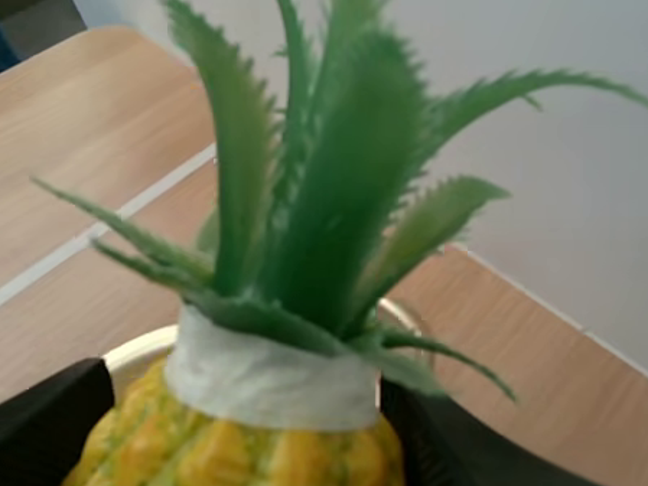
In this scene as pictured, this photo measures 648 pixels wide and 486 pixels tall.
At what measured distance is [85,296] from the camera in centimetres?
33.6

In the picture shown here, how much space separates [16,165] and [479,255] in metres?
0.336

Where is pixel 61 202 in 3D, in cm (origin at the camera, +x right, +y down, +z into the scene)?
(-18.2, -2.8, 38.2)

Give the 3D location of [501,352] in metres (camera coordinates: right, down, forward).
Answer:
(0.096, 0.059, 0.305)

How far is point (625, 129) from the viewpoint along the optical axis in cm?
21.0

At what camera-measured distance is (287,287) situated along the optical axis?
81 millimetres

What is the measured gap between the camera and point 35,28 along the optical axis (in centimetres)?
160.4

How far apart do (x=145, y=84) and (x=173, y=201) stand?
0.139m

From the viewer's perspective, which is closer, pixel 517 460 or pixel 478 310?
pixel 517 460

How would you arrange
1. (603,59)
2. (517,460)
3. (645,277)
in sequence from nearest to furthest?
(517,460) < (603,59) < (645,277)

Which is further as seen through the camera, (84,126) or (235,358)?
(84,126)

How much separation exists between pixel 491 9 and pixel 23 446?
21.5cm

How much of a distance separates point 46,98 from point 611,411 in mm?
460

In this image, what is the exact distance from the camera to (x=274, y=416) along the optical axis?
0.264ft

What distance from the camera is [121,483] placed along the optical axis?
78 mm

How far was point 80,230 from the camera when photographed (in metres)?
0.367

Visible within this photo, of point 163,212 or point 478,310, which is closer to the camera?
point 478,310

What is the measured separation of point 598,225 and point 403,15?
0.429ft

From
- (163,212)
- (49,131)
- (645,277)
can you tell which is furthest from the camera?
(49,131)

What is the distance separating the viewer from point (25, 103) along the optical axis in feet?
1.482

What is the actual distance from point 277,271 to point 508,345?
25.7 centimetres

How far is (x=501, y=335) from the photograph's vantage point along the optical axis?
31.2 centimetres

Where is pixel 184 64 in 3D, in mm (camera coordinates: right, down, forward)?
(-121, -154, 475)
